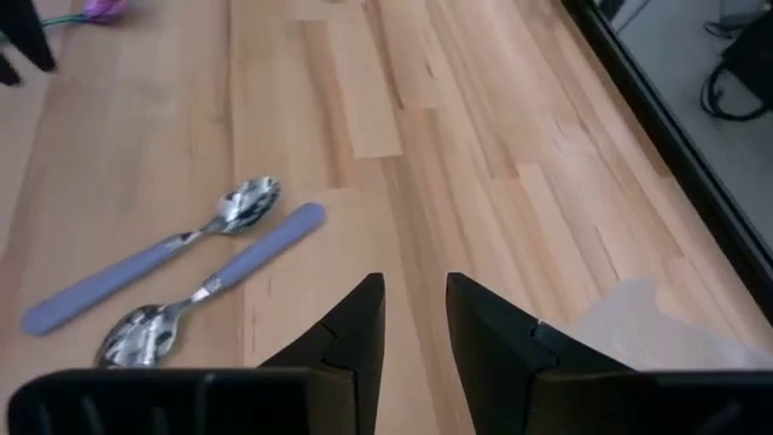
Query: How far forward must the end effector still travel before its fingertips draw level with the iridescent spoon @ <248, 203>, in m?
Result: It's 0.159 metres.
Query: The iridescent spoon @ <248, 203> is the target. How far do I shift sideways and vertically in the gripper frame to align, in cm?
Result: To center the iridescent spoon @ <248, 203> on the tool axis, the gripper moves 10.4 centimetres to the left and 2.8 centimetres down.
